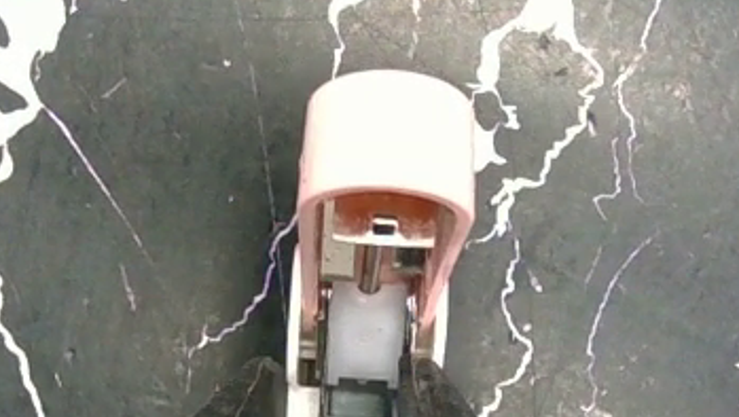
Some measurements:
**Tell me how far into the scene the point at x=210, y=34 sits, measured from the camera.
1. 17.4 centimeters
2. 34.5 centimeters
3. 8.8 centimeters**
1.

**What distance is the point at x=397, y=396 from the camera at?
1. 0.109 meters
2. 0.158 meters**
2.

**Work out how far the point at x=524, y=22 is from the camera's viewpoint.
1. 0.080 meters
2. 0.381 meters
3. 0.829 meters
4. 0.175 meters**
4.

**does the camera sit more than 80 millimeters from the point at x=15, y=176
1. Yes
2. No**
1.

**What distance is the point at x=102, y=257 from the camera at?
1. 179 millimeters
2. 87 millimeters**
1.

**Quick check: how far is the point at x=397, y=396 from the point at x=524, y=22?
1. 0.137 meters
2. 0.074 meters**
2.

